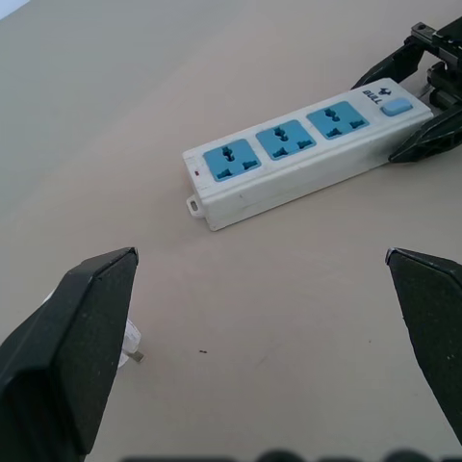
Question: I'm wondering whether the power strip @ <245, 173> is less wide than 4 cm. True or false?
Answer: False

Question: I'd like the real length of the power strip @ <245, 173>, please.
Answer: 16.4 cm

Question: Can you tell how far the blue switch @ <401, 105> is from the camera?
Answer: 25.2 cm

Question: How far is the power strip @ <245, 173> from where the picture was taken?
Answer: 24.3 cm

